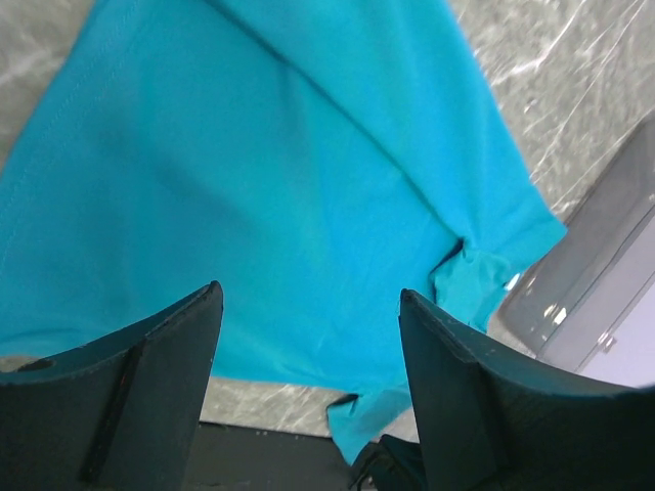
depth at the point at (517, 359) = 8 cm.
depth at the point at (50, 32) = 17 cm.
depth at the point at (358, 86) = 26 cm.
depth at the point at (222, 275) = 28 cm.
